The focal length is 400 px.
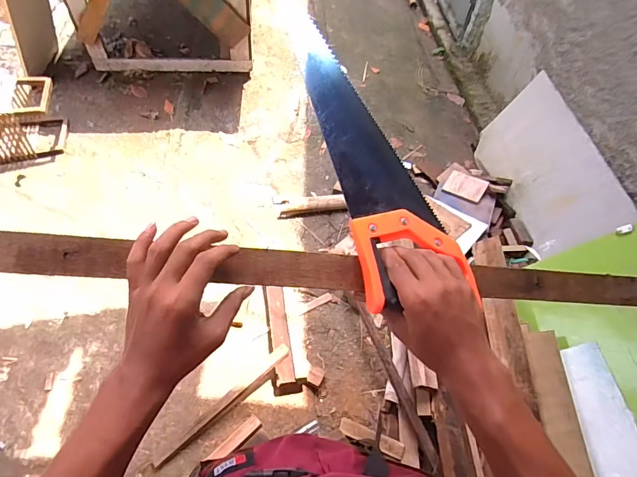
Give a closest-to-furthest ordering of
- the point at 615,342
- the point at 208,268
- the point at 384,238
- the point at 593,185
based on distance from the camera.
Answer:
the point at 208,268
the point at 384,238
the point at 615,342
the point at 593,185

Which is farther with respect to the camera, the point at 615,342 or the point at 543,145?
the point at 543,145

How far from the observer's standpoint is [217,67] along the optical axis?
90.62 inches

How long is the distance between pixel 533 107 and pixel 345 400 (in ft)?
4.808

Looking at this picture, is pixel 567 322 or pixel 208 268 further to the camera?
pixel 567 322

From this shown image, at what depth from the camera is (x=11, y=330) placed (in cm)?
139.1

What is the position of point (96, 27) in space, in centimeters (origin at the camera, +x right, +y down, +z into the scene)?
(-121.4, -114.8, 206.6)

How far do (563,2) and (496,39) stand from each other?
1.722ft

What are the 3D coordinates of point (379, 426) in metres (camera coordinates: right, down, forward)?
(0.182, 0.585, 1.288)

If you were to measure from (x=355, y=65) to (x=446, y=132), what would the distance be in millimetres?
759

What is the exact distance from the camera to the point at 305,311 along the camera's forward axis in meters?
1.533

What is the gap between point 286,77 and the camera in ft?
7.934

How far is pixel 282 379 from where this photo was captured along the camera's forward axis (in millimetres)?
1317

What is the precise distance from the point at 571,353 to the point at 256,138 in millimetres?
1616

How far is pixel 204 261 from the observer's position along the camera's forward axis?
1.109ft

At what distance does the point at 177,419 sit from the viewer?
1292mm

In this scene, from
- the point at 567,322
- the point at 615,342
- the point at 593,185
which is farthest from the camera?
the point at 593,185

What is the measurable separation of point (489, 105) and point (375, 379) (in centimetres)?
160.4

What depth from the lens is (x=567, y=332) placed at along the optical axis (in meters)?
1.312

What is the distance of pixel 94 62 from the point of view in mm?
2268

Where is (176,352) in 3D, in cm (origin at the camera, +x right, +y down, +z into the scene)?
(-11.9, 9.5, 32.8)

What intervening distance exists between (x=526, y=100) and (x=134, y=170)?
1.855 m

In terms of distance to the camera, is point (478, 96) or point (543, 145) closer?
point (543, 145)
